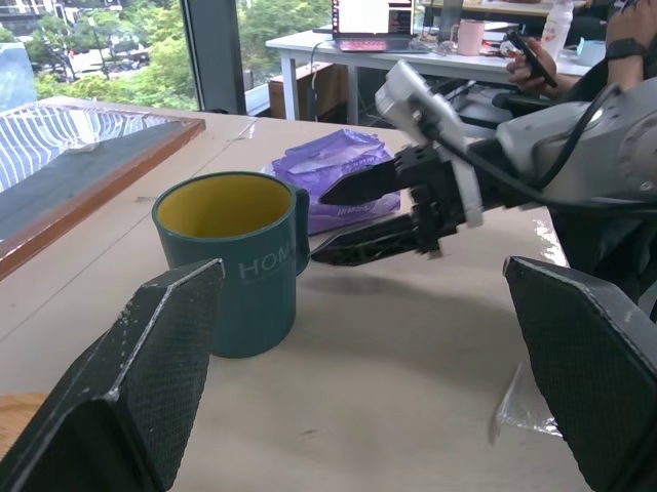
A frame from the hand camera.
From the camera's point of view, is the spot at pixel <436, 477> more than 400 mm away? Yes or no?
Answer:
No
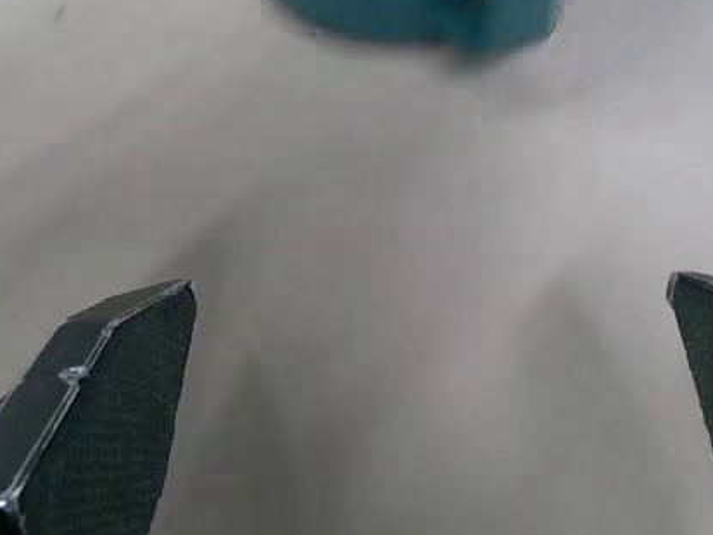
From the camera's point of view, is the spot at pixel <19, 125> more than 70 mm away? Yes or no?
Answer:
Yes
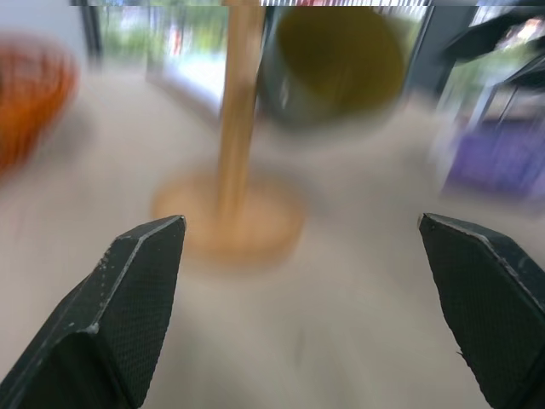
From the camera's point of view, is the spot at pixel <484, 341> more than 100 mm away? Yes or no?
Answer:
No
